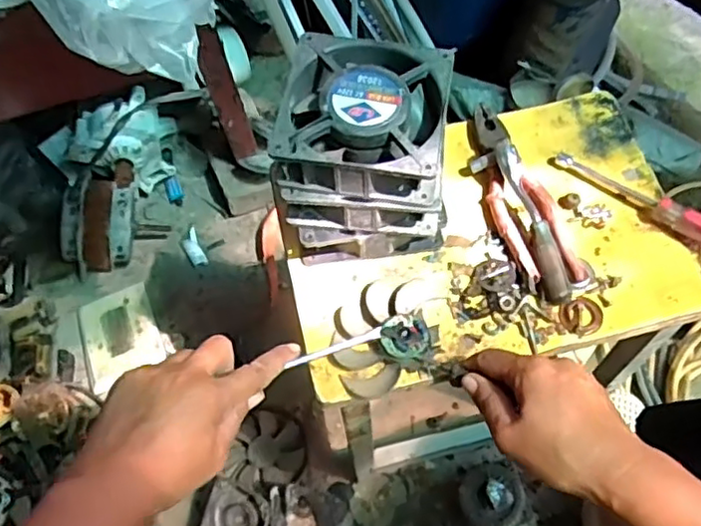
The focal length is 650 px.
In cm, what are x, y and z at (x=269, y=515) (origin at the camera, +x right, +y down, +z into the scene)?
(-9.6, 30.0, 77.6)

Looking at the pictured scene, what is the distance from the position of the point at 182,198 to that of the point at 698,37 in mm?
1028

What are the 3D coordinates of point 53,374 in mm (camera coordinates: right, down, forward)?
(-413, 154, 921)

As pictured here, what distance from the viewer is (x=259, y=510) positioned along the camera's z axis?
0.790 m

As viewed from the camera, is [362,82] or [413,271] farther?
[413,271]

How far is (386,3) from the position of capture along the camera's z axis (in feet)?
3.499

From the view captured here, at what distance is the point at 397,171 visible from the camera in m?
0.443

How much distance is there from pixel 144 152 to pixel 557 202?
0.710m

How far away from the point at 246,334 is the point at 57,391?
0.857 feet

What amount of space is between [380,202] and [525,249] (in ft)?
0.441

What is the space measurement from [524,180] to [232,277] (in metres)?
0.599

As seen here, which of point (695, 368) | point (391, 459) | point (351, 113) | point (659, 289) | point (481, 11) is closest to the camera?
point (351, 113)

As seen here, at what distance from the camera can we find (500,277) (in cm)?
52.7

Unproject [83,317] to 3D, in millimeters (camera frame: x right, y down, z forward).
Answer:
(-403, 82, 997)

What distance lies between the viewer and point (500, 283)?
0.523 m

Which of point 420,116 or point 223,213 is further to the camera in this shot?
point 223,213

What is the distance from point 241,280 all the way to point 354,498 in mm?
376

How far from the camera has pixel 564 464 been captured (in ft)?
1.276

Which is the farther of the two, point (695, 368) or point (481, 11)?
point (481, 11)

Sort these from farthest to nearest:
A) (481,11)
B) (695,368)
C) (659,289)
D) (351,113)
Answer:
(481,11) > (695,368) > (659,289) > (351,113)

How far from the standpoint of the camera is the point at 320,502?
0.845m

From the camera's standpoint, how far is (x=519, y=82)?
3.419 ft

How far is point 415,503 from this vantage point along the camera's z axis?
85.1 centimetres
